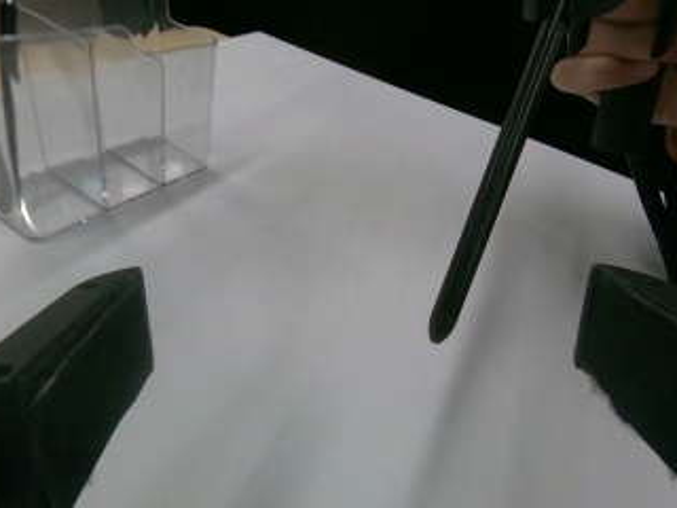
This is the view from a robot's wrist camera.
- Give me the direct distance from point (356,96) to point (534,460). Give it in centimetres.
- approx. 39 centimetres
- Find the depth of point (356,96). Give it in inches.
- approx. 19 inches
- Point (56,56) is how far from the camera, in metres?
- approx. 0.19 metres
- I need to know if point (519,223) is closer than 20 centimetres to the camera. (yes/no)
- no
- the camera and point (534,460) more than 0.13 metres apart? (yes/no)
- yes
